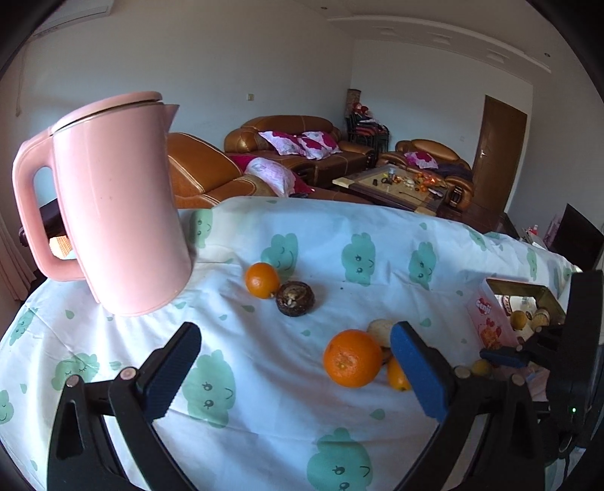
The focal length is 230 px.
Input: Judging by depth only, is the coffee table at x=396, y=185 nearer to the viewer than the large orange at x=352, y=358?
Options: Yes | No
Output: No
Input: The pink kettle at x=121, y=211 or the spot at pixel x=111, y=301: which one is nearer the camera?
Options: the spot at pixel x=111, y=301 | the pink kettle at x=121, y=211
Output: the pink kettle at x=121, y=211
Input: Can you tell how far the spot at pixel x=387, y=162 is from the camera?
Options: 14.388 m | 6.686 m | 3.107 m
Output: 3.107 m
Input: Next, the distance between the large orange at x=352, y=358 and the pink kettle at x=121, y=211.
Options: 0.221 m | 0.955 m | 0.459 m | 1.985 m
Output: 0.221 m
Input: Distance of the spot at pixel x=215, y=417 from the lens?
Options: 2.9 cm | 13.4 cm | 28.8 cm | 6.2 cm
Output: 13.4 cm
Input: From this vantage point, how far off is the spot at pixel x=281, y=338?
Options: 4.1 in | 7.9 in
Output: 7.9 in
